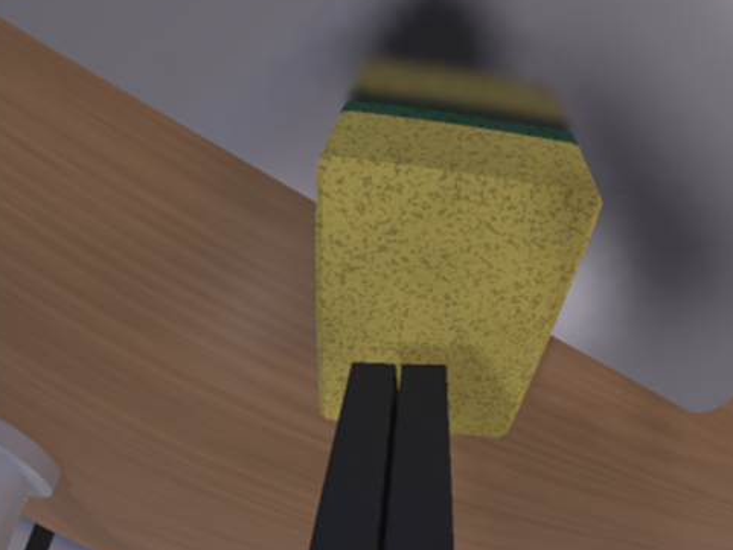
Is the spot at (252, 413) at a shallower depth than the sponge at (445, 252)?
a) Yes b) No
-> b)
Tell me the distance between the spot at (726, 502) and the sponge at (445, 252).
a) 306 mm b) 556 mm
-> a)
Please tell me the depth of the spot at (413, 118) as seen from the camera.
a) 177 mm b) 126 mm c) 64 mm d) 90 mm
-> b)
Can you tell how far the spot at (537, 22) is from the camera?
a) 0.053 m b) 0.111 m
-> b)
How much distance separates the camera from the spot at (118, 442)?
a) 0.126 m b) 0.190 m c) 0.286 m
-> c)
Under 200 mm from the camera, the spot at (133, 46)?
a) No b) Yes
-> b)
